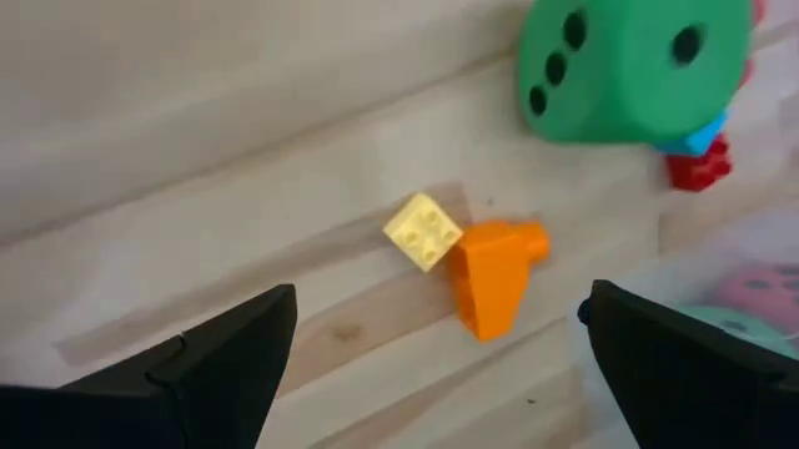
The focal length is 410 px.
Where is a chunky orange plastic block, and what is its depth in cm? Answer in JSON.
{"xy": [497, 250], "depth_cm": 22.9}
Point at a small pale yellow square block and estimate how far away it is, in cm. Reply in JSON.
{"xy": [422, 231], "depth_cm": 22.6}
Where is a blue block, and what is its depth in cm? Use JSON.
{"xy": [692, 145], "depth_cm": 25.3}
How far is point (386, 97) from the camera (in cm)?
22.2
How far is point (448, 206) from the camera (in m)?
0.25
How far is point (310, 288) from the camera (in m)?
0.24
